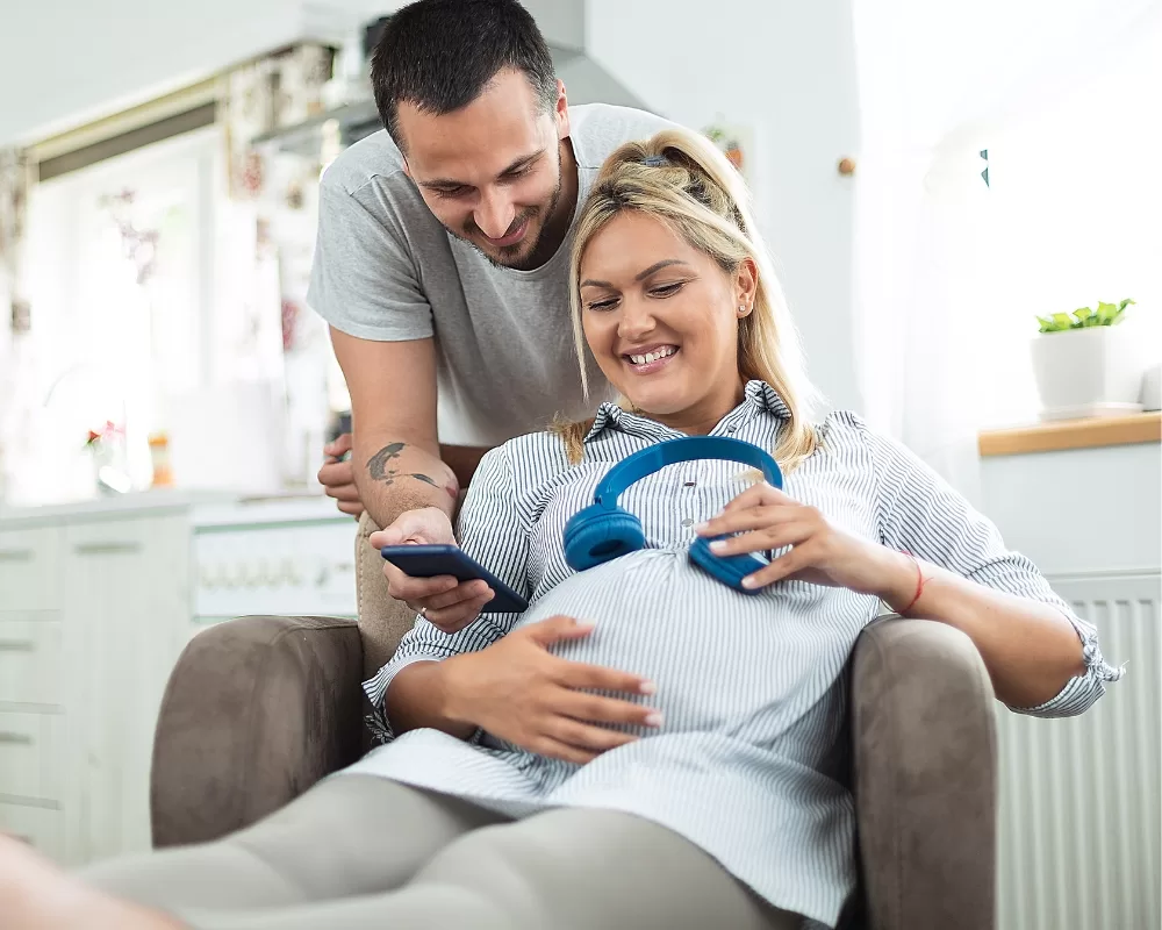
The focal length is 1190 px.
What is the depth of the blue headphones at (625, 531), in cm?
113.3
